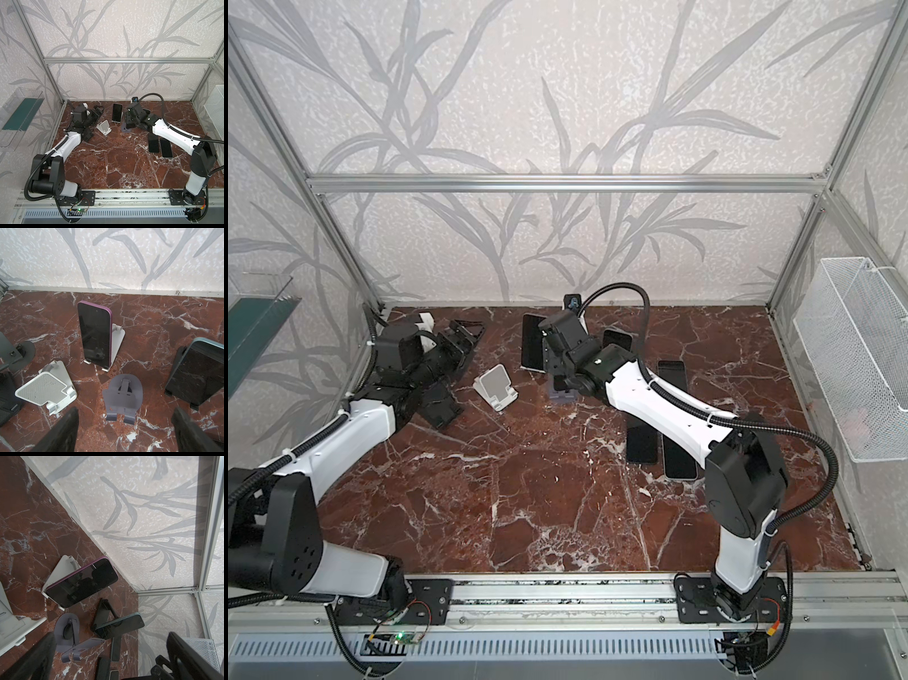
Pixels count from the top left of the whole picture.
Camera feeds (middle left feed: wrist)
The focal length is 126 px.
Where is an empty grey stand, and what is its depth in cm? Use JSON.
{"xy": [123, 396], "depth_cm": 21.4}
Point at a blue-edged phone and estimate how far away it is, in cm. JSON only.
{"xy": [207, 371], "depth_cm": 19.3}
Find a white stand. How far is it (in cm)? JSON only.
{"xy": [117, 342], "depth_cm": 34.4}
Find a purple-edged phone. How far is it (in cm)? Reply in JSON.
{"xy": [94, 336], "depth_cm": 26.1}
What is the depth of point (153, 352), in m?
0.331
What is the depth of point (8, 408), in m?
0.286
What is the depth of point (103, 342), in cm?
26.0
